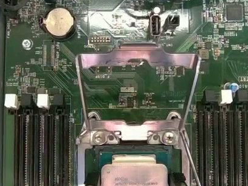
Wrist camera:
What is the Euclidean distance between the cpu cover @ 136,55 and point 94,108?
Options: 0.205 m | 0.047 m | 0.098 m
0.047 m
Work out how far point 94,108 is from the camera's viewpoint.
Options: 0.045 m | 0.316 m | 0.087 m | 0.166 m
0.166 m
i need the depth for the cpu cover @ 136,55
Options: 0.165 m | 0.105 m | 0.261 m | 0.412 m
0.165 m
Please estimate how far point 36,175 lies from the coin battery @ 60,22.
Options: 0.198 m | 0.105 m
0.105 m
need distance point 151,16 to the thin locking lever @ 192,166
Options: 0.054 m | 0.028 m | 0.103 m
0.103 m
